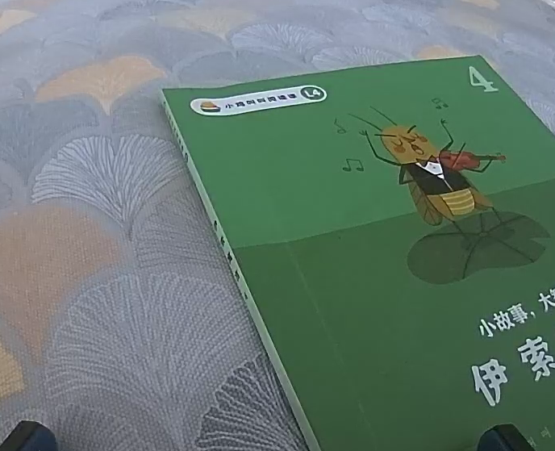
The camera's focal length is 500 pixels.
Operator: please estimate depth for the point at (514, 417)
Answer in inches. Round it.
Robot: 4 in.
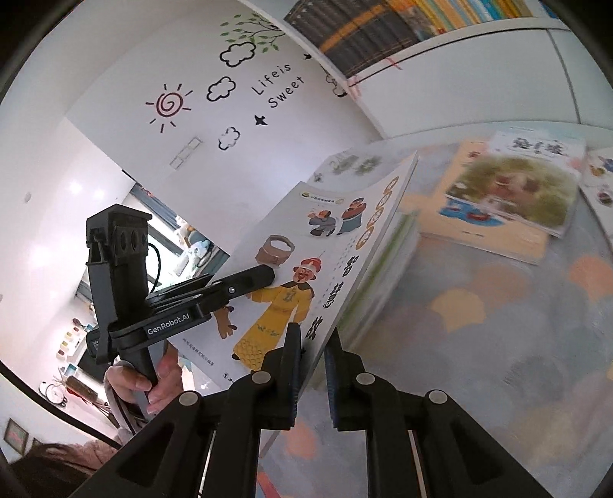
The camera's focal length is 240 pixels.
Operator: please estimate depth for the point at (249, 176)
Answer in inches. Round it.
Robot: 57 in.
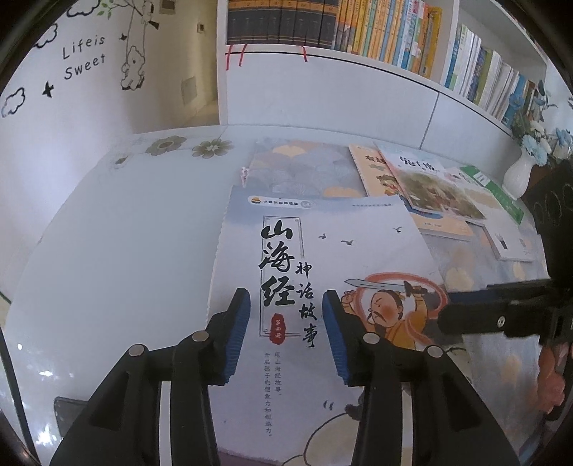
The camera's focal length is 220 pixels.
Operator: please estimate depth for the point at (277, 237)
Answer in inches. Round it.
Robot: 6 in.
